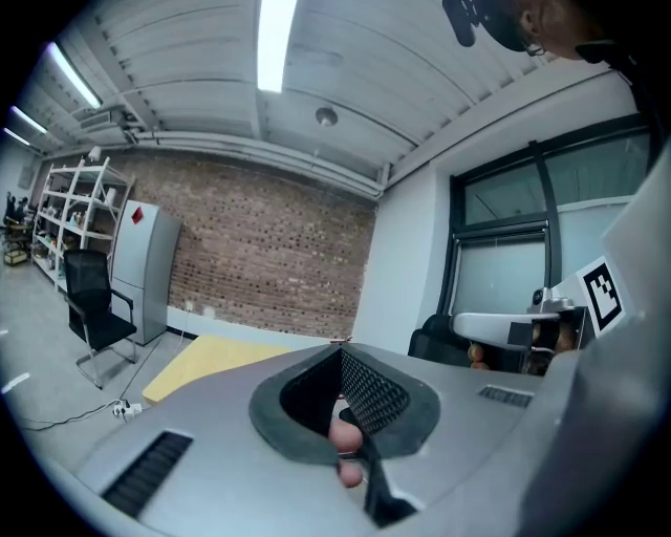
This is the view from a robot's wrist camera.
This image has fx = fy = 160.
**Question:** is the surface at <327, 142> more distant from the lens than the surface at <449, 252>
Answer yes or no.
**Answer:** yes

**Question:** For the surface at <242, 271> and the surface at <373, 261>, whose distance to the camera is larger? Tell me briefly.
**Answer:** The surface at <373, 261> is further away.

**Question:** The surface at <376, 319> is how far from the camera? Tell me briefly.
**Answer:** 1.76 m, roughly.

**Question:** Measure the straight-line distance from the surface at <449, 252> to the surface at <330, 293>. Tell me briefly.
**Answer:** It comes to 1.48 m.

**Question:** Camera distance of the surface at <330, 293>? Tell me briefly.
**Answer:** That's 2.11 m.

**Question:** Tell me how far into the scene the surface at <321, 246> sits, measured from the camera. Tell me briefly.
**Answer:** Roughly 2.06 m.

